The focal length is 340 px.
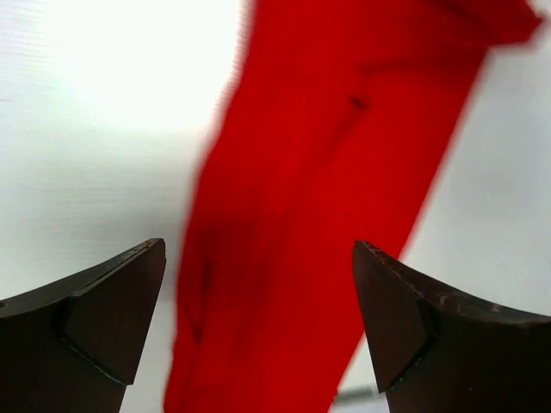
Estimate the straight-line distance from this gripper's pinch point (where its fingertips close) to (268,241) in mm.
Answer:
142

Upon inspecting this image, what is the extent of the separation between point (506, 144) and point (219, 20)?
310 millimetres

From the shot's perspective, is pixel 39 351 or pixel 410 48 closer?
pixel 39 351

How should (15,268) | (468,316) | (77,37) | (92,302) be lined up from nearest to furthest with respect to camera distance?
(468,316) < (92,302) < (77,37) < (15,268)

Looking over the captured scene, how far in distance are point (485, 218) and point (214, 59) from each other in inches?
12.80

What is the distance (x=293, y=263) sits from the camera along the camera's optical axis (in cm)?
30.6

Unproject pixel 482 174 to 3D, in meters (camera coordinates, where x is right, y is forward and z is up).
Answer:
(0.223, 0.350, 0.037)

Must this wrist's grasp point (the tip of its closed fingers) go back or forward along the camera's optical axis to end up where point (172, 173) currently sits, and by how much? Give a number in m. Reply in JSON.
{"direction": "forward", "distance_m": 0.114}

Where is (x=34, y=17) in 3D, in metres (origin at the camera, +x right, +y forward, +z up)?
(-0.150, 0.214, 0.123)

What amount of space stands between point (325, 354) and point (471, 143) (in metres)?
0.261

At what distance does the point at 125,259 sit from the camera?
0.385ft

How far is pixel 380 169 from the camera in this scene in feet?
1.005

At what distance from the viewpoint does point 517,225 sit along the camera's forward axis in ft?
1.263

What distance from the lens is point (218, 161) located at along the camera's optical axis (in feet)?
0.865

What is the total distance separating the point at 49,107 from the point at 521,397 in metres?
0.278

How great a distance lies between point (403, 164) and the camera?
0.312 metres

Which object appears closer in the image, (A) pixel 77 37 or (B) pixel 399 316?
(B) pixel 399 316

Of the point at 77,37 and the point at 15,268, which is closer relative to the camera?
the point at 77,37

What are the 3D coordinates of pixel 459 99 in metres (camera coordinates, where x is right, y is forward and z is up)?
(0.176, 0.310, 0.102)

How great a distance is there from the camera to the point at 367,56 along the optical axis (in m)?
0.271

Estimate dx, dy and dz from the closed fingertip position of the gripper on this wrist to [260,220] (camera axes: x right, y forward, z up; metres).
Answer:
(-0.002, 0.134, 0.008)

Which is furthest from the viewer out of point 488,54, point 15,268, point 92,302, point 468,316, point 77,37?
point 488,54

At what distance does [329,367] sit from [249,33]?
1.086ft

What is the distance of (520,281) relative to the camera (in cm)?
41.3

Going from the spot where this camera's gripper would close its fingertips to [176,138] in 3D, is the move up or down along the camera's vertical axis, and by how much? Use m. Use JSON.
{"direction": "up", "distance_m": 0.071}

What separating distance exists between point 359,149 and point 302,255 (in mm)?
107

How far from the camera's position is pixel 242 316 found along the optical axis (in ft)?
1.005
